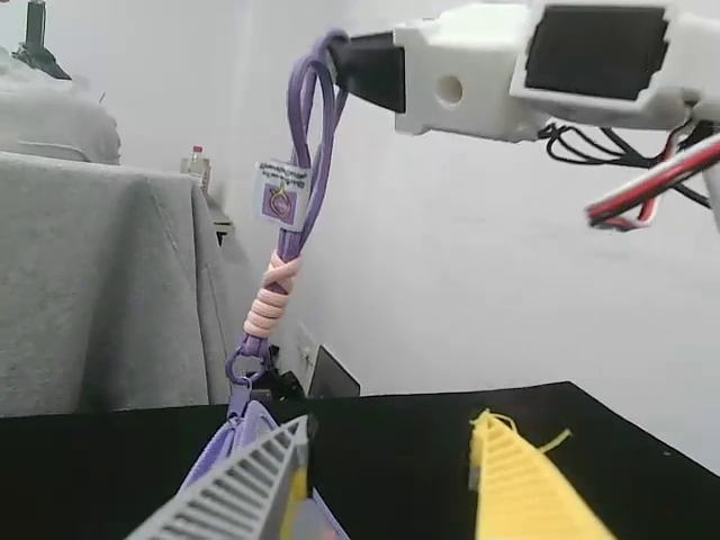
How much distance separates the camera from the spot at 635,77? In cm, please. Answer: 15.2 centimeters
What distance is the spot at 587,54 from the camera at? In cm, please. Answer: 15.8 centimeters
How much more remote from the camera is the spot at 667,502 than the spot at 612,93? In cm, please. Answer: 37.1 centimeters
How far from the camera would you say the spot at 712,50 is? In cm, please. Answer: 14.5 centimeters
